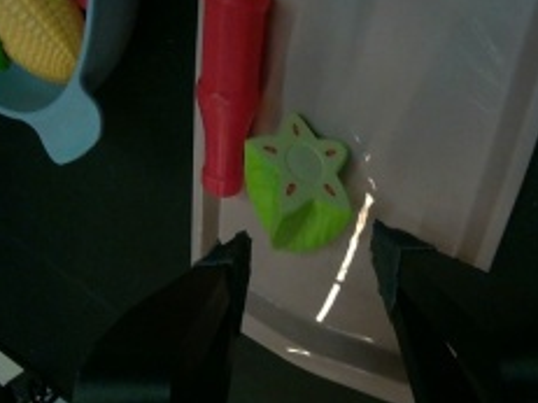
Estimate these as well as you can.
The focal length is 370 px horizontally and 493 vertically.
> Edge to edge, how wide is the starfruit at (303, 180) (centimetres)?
about 4.2cm
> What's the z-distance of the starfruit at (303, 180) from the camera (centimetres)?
about 15.8cm
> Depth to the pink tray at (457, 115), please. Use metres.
about 0.153m
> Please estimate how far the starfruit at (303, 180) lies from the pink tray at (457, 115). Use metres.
about 0.068m
